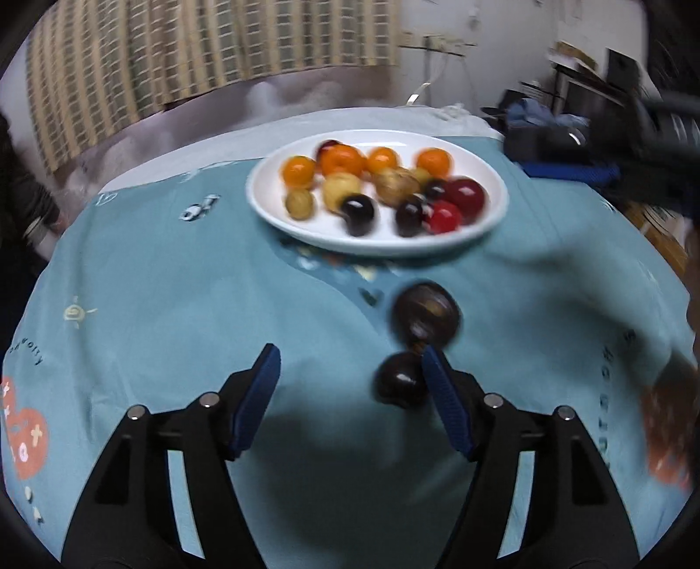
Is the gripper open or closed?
Open
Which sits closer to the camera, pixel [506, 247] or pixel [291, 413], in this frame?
Pixel [291, 413].
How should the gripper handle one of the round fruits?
Grip it gently to avoid bruising
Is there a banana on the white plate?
No
